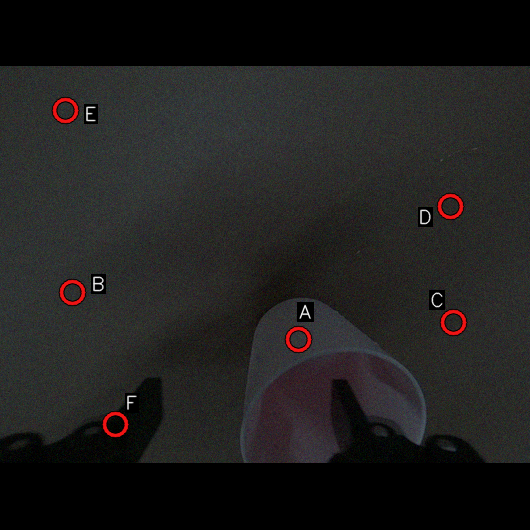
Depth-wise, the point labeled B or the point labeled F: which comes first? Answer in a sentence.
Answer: From the camera's viewpoint, the closer of the point labeled B and the point labeled F is the point labeled F.
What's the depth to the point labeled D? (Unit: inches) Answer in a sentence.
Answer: The image puts the point labeled D at a depth of 7.6 inches.
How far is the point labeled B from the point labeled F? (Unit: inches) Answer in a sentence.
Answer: Taking depth into account, the point labeled B and the point labeled F are 3.8 inches apart.
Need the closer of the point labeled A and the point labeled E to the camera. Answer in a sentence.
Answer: The point labeled A and the point labeled E differ in depth, and the closer of them is the point labeled A.
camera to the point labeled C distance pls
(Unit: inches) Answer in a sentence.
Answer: Measured from the camera, the point labeled C is 8.5 inches away.
